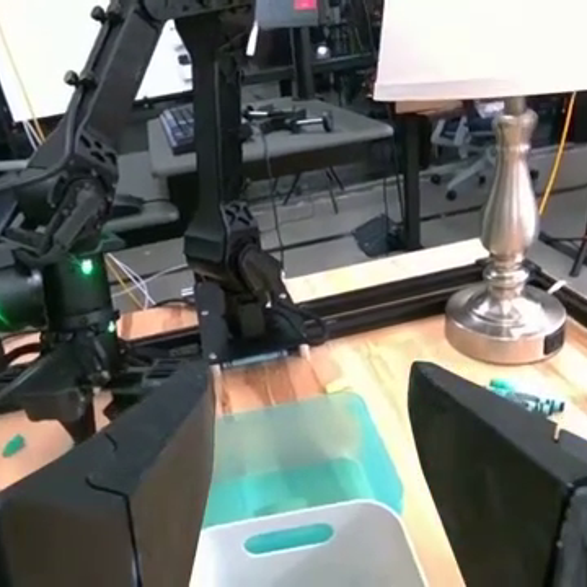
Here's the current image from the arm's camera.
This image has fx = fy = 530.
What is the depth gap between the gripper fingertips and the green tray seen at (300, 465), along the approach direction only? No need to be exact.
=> 29 centimeters
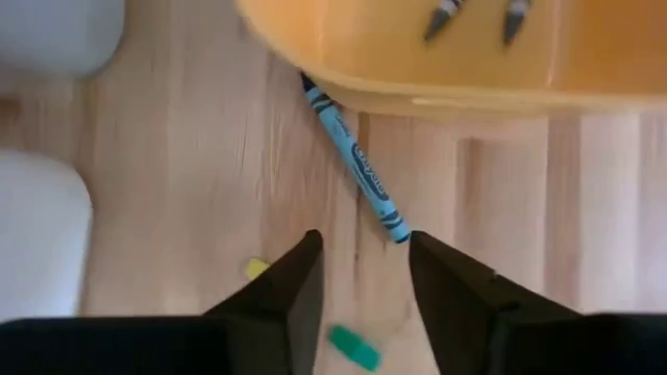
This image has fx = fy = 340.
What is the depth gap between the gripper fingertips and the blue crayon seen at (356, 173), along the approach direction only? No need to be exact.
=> 5 centimeters
